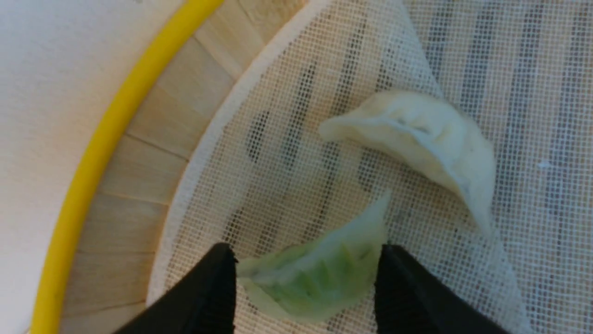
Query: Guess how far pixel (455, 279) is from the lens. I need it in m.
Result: 0.120 m.
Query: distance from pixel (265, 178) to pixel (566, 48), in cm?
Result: 10.1 cm.
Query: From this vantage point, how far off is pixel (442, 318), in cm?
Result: 7.9 cm.
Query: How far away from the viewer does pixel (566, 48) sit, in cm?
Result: 12.5 cm.
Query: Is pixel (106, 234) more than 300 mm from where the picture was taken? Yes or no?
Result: No.
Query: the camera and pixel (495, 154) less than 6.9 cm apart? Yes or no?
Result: No.
